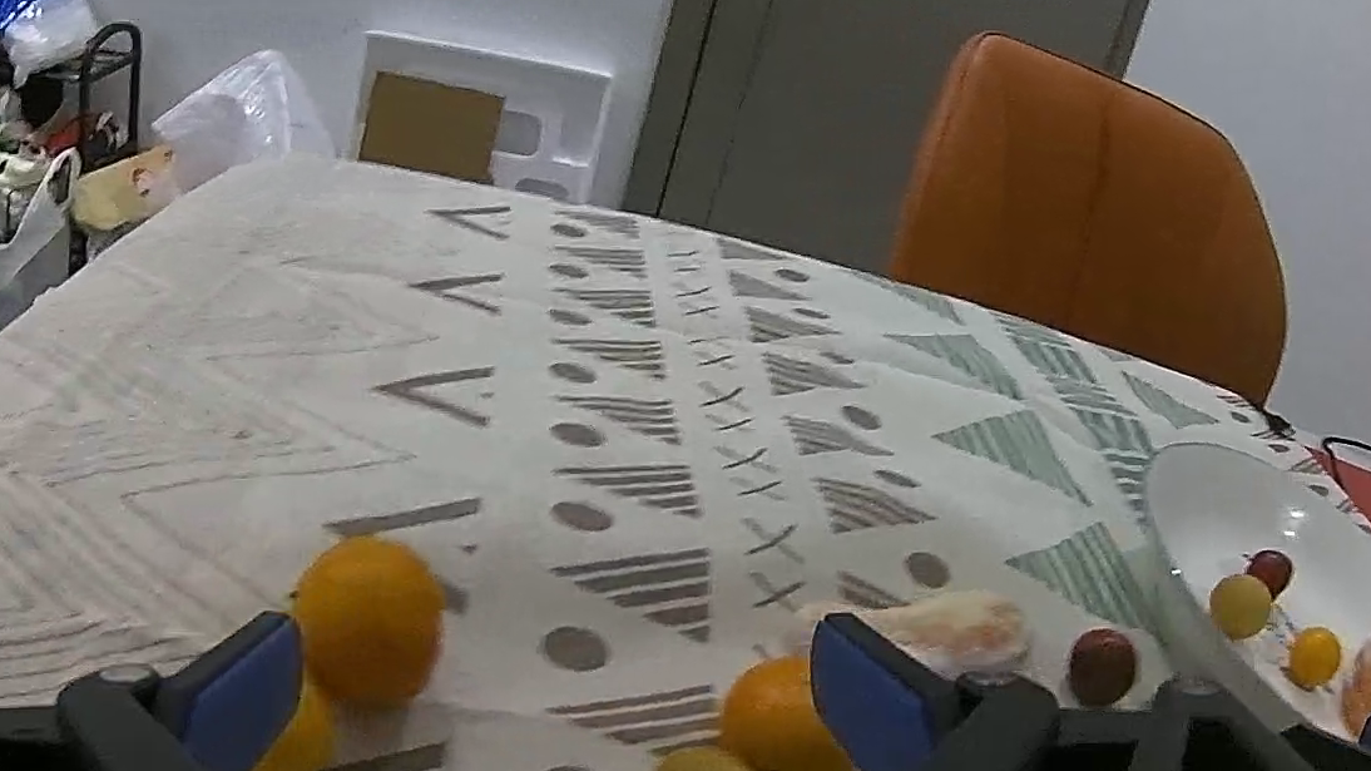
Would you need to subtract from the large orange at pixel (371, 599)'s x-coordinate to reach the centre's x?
no
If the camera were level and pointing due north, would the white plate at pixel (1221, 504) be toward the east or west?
east
